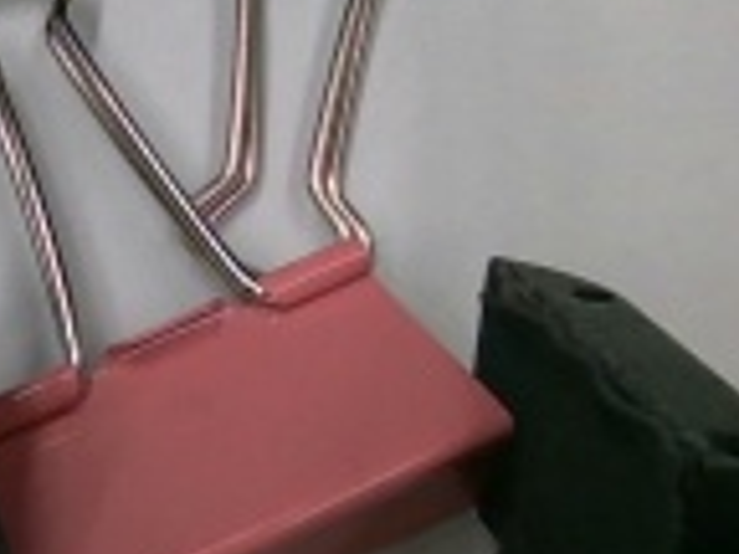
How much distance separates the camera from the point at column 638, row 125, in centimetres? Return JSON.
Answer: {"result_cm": 13.2}
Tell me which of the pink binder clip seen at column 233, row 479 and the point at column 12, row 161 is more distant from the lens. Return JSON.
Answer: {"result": "point at column 12, row 161"}
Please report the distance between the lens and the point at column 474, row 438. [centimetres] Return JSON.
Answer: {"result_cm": 8.2}
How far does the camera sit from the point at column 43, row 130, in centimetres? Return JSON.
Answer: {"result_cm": 11.9}
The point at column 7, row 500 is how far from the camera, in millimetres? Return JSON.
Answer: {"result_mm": 78}
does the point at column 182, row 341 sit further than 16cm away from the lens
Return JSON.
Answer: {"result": false}
